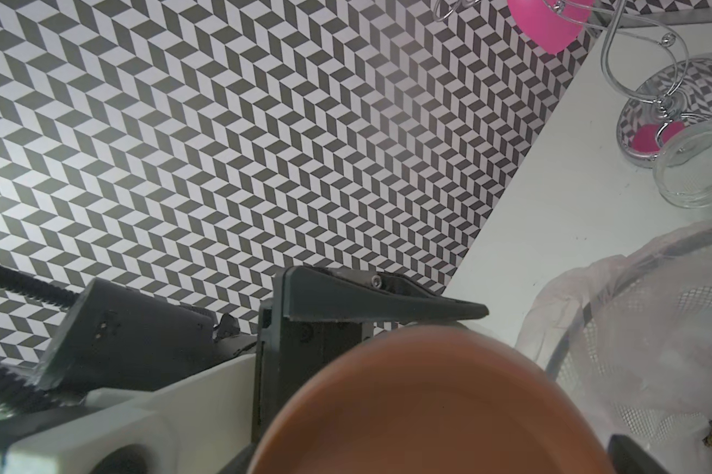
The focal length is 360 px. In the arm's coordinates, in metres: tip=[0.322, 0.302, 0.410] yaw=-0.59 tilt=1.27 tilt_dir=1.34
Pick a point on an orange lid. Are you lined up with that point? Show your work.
Orange lid: pixel (429, 448)
Going straight down, the gripper lands at: (427, 462)
Error right in the picture ≈ 0.018 m
Error up in the picture ≈ -0.001 m
Picture right, in the arm's axes = (cos(yaw), sin(yaw)) = (cos(-0.59), sin(-0.59)) = (0.831, -0.556)
Picture up, in the arm's axes = (-sin(yaw), cos(yaw)) = (0.556, 0.831)
Move = error right × picture right + error up × picture up = 0.018 × (0.831, -0.556) + (-0.001) × (0.556, 0.831) = (0.014, -0.011) m
Goal = tip + move = (0.322, 0.302) + (0.014, -0.011) = (0.336, 0.291) m
Distance to move = √(0.014² + (-0.011)²) = 0.018 m
Lined up (within 0.02 m)? 0.018 < 0.02, so yes
